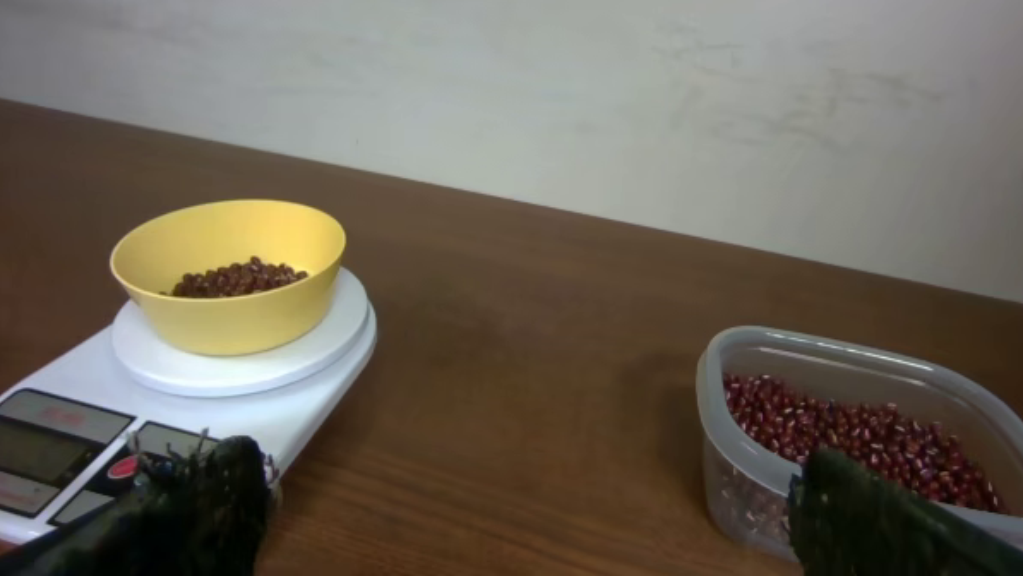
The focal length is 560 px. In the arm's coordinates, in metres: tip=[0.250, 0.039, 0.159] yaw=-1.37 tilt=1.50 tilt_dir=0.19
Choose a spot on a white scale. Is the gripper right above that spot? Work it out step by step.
White scale: at (124, 384)
Spot straight below the gripper: below the image
Gap right in the image ≈ -0.207 m
Gap up in the image ≈ 0.161 m
Image right, in the arm's axes = (cos(yaw), sin(yaw)) = (cos(-1.37), sin(-1.37)) = (0.199, -0.980)
Image up, in the arm's axes = (-sin(yaw), cos(yaw)) = (0.980, 0.199)
Move = gap right × image right + gap up × image up = -0.207 × (0.199, -0.980) + 0.161 × (0.980, 0.199) = (0.117, 0.235) m
New position = tip + move = (0.250, 0.039) + (0.117, 0.235) = (0.367, 0.274) m
Distance to move = √(0.117² + 0.235²) = 0.263 m
Lined up (within 0.02 m)? 0.263 ≥ 0.02, so no
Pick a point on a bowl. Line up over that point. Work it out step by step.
Bowl: at (208, 235)
Spot straight below the gripper: below the image
Gap right in the image ≈ -0.203 m
Gap up in the image ≈ 0.255 m
Image right, in the arm's axes = (cos(yaw), sin(yaw)) = (cos(-1.37), sin(-1.37)) = (0.199, -0.980)
Image up, in the arm's axes = (-sin(yaw), cos(yaw)) = (0.980, 0.199)
Move = gap right × image right + gap up × image up = -0.203 × (0.199, -0.980) + 0.255 × (0.980, 0.199) = (0.210, 0.250) m
New position = tip + move = (0.250, 0.039) + (0.210, 0.250) = (0.460, 0.289) m
Distance to move = √(0.210² + 0.250²) = 0.326 m
Lined up already (within 0.02 m)? 0.326 ≥ 0.02, so no
